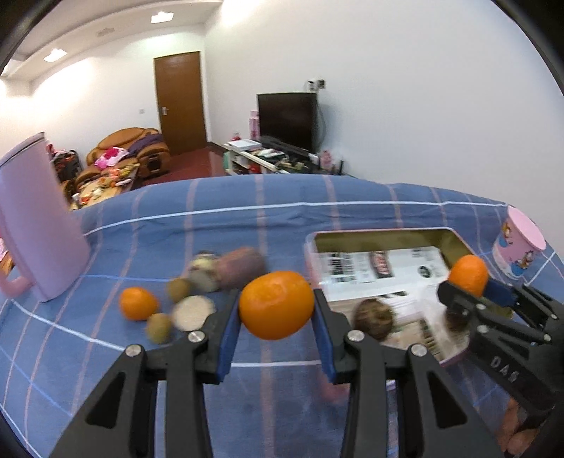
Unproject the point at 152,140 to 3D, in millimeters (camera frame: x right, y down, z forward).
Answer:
(-1903, -1554, 2681)

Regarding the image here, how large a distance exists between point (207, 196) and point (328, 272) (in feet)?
0.563

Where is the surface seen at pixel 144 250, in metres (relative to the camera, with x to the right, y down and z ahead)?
(-0.173, 0.013, 0.248)

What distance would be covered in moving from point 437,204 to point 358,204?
0.454 ft

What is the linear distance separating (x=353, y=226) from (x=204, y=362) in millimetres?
227

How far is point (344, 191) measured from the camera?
0.260 meters

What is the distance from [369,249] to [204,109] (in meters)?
4.420

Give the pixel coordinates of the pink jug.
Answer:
[39, 225]

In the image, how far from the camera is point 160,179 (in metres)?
2.664

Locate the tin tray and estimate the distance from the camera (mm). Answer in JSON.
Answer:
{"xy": [455, 243], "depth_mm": 204}

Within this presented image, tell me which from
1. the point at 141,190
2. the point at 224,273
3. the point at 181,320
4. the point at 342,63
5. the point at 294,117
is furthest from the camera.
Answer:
the point at 294,117

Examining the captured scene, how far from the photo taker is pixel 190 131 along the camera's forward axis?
355.6 cm

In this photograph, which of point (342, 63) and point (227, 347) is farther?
point (342, 63)

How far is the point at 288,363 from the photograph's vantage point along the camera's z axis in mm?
149

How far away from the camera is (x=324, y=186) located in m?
0.264

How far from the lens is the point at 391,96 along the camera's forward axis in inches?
34.27

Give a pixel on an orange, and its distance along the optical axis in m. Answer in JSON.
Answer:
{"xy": [276, 304], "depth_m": 0.094}

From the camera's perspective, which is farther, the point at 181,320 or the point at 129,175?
the point at 129,175

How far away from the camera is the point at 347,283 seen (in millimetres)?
210

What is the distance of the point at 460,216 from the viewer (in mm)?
246

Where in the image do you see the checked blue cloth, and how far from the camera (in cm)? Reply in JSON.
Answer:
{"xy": [247, 218], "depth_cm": 25.0}
